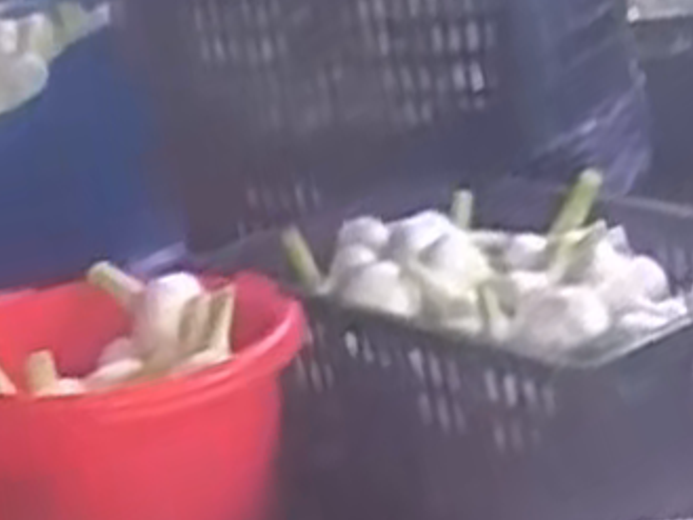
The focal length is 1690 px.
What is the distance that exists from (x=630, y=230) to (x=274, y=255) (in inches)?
10.73

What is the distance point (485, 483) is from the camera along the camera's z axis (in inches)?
47.29

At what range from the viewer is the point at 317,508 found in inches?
50.38

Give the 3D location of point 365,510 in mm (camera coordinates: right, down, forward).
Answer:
(13, 183, 1251)

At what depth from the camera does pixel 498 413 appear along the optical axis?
117.6cm

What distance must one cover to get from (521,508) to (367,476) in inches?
4.54

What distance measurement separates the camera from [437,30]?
148.9 centimetres

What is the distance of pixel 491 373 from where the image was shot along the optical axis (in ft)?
3.820

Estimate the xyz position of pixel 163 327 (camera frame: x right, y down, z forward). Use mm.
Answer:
(-135, 50, 1243)

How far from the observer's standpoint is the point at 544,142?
5.025 ft

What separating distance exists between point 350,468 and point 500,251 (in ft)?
0.680

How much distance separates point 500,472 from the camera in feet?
3.938

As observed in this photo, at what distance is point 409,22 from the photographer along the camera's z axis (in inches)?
58.24

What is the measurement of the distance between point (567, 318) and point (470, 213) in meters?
0.311

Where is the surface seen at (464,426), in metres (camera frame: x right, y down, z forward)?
(0.081, 0.116, 1.205)

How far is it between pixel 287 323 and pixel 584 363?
0.199 meters

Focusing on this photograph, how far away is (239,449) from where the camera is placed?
1261 millimetres

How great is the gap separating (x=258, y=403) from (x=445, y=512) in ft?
0.501
